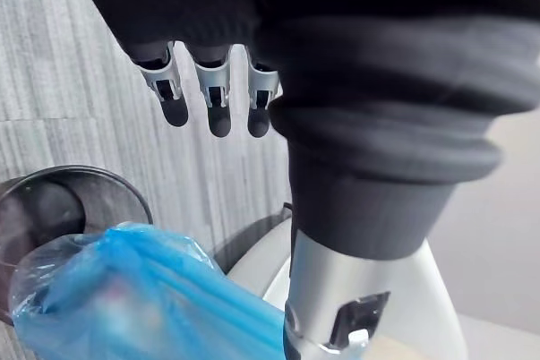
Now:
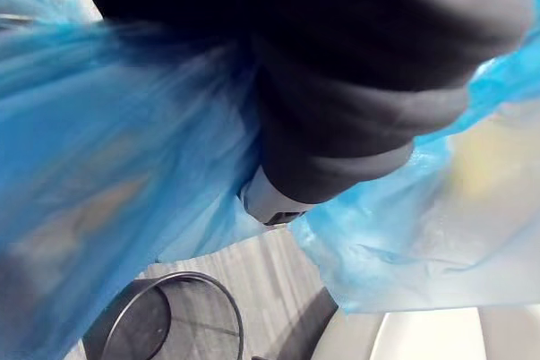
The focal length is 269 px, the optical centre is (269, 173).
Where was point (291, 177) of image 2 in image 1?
moved
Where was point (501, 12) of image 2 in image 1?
out of view
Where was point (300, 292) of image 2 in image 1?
[230, 223]
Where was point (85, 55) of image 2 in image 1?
out of view
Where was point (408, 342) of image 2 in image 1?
hidden
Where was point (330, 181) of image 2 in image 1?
moved
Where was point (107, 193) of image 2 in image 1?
out of view
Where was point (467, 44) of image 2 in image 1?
on the gripper
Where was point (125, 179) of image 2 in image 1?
out of view
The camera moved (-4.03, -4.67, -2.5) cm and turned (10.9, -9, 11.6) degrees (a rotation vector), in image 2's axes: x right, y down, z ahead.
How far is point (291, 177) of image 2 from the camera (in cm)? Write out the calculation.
In image 1: it moved, so can't triangulate
Depth ≈ 7.9 cm
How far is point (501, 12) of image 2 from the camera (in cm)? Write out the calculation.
In image 1: out of view, so can't triangulate
Depth ≈ 4.5 cm
